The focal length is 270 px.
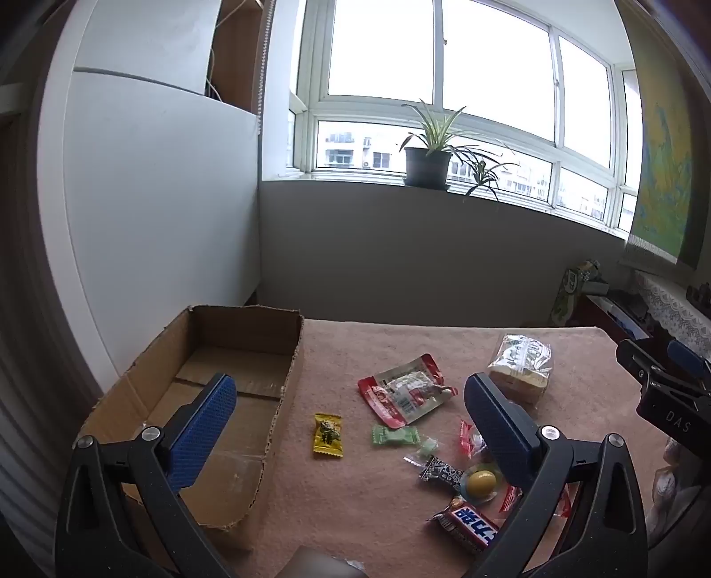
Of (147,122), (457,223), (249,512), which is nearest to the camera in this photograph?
(249,512)

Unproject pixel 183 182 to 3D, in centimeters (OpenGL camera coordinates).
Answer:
(-28.1, 19.0, -37.0)

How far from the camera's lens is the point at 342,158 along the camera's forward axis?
1.395 meters

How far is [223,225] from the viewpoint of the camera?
55.2cm

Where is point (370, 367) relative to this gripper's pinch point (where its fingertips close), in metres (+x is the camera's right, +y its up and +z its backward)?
(0.025, -0.055, -0.205)

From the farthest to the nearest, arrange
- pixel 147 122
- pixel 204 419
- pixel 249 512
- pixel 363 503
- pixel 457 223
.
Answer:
1. pixel 457 223
2. pixel 147 122
3. pixel 363 503
4. pixel 249 512
5. pixel 204 419

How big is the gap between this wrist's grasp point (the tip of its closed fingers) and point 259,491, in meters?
0.106

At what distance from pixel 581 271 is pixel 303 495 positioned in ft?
3.466

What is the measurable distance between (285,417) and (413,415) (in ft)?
0.432

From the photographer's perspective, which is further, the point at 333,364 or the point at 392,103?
the point at 392,103

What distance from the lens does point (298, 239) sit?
0.796 meters

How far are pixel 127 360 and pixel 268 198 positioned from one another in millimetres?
607

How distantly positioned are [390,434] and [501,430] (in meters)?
0.193

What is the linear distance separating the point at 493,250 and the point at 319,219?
22.10 inches

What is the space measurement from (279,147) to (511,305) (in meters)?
1.005

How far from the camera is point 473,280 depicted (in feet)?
2.765

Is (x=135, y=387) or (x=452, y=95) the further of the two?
(x=452, y=95)

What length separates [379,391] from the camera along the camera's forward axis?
29.7 centimetres

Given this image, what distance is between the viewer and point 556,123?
1143 mm

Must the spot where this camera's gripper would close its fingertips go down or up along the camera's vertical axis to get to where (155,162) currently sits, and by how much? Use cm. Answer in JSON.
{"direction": "up", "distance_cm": 22.6}

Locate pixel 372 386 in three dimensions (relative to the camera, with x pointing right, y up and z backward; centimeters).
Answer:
(2.5, -10.4, -30.2)

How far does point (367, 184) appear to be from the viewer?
28.53 inches

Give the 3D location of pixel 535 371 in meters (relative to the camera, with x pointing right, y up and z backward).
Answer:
(0.222, -0.092, -0.266)

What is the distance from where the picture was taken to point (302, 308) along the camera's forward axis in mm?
898

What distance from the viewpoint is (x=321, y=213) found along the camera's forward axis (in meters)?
0.761

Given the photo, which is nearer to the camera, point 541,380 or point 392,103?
point 541,380

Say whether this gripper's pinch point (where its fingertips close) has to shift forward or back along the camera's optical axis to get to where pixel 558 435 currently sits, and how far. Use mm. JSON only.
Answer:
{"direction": "back", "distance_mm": 74}
